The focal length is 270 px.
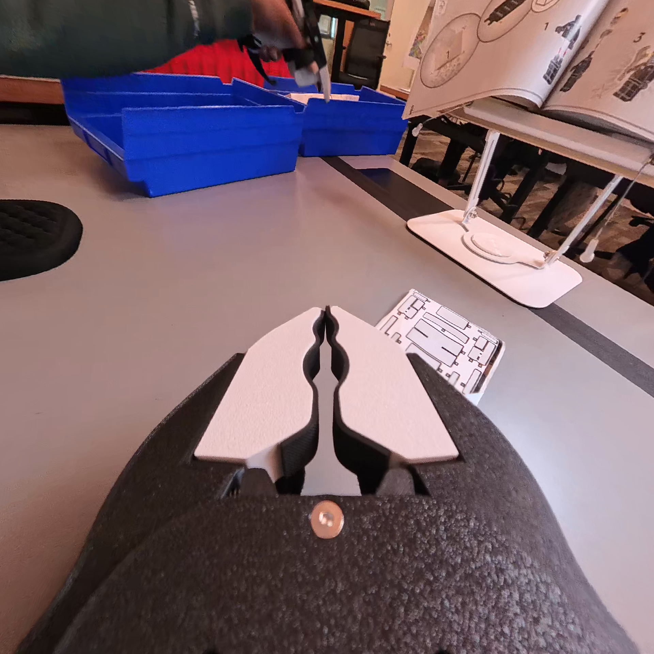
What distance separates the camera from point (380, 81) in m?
4.522

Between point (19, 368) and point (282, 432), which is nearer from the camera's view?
point (282, 432)

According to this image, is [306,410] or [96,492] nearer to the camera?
[306,410]

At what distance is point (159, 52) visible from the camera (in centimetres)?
33.8

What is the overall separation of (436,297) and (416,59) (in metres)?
0.303

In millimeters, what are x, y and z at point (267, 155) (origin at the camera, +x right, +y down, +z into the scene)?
(-99, -288, 461)

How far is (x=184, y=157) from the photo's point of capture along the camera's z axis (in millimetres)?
373

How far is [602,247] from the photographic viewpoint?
7.479 ft

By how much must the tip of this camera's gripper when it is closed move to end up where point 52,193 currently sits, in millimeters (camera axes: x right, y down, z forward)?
(-349, -161, 205)

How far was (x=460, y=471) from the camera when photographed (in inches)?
2.40

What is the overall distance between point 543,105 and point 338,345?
1.171 ft

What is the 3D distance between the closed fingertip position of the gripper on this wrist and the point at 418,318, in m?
0.160

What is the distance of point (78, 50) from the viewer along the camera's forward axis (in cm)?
29.7

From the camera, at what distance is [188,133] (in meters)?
0.357

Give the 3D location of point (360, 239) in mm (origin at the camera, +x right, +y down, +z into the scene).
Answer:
(47, -123, 385)

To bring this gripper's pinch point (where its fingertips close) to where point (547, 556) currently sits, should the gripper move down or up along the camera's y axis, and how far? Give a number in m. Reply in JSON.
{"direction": "down", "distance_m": 0.048}

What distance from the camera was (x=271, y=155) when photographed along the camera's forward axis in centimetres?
46.4

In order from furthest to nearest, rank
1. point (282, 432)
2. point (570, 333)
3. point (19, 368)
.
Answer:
point (570, 333) > point (19, 368) > point (282, 432)

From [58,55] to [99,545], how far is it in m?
0.477

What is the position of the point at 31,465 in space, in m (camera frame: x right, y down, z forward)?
(-0.168, 0.078, 0.155)

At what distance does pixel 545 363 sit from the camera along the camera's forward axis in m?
0.269

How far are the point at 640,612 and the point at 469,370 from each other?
15.7 centimetres

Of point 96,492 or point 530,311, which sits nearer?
point 96,492

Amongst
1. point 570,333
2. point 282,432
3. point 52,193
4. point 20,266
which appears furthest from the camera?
point 52,193

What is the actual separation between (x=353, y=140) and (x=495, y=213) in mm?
2419

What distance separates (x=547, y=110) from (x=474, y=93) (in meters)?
0.072

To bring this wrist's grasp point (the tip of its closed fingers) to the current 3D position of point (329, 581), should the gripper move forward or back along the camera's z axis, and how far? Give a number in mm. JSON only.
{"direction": "back", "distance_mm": 102}
